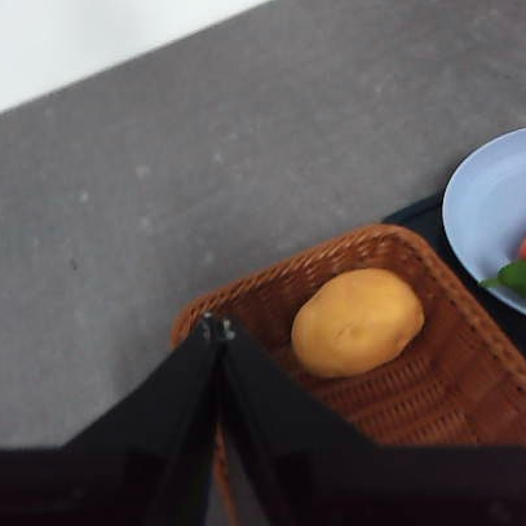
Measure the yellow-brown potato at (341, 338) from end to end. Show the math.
Real span ≈ 8.9 cm
Opposite edges: (309, 371), (401, 279)
Span in the image = √((401 - 309)² + (371 - 279)²) = 130 px
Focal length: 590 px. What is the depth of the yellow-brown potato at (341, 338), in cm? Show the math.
Distance = focal length · real span / span in the image = 590 · 8.9 / 130 = 40.4 cm
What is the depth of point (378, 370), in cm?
41.9
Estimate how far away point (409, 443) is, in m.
0.386
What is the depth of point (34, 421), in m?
0.465
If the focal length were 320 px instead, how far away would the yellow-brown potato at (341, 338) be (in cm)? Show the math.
Distance = focal length · real span / span in the image = 320 · 8.9 / 130 = 21.9 cm
